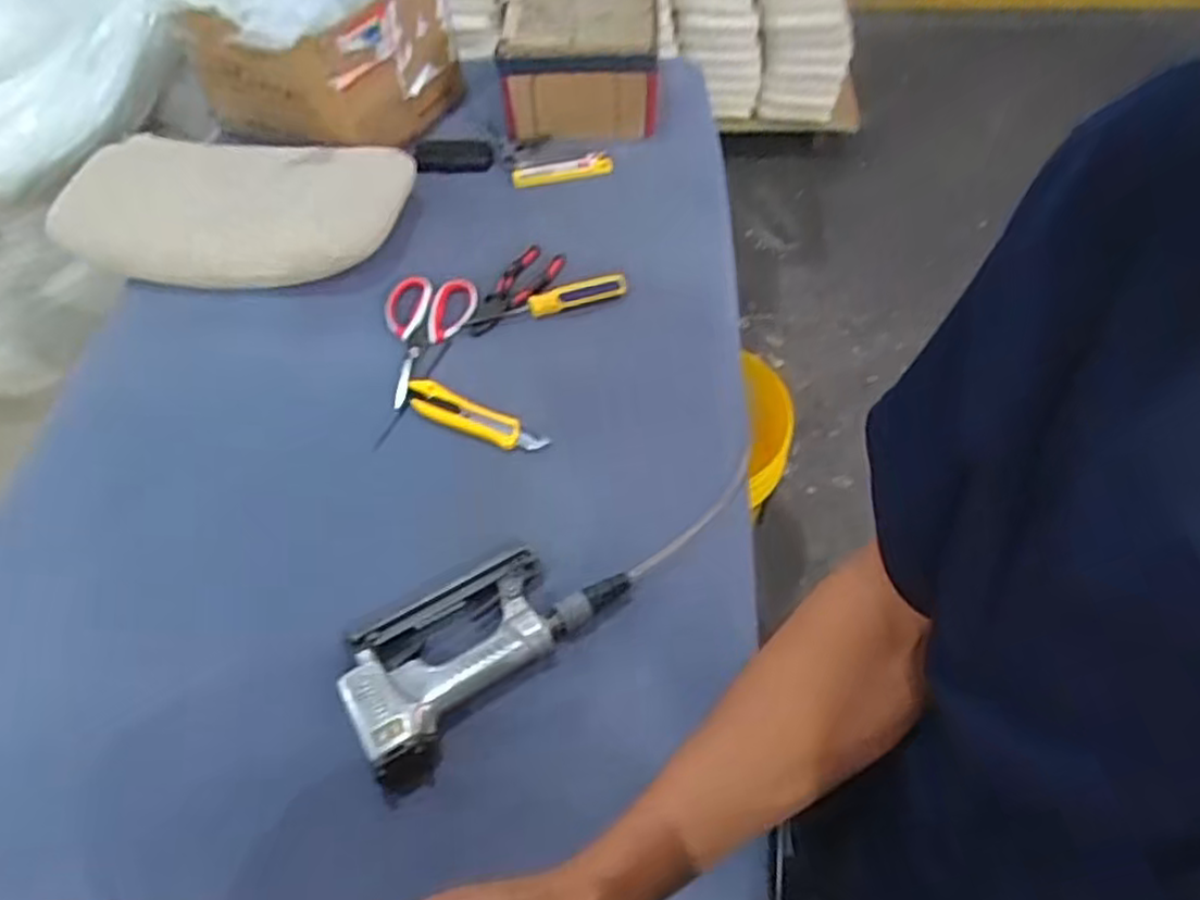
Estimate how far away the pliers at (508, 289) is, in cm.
93.9
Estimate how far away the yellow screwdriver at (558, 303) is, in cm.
92.0
